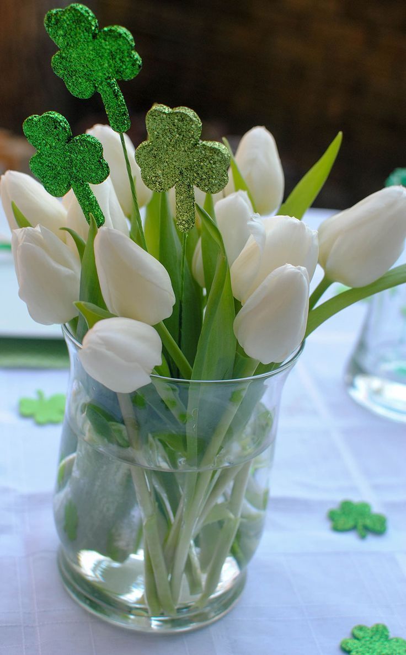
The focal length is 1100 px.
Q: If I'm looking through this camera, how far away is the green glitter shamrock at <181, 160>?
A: 52.5cm
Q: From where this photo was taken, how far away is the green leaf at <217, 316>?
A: 53.8cm
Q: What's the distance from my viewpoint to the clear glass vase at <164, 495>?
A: 58.6cm
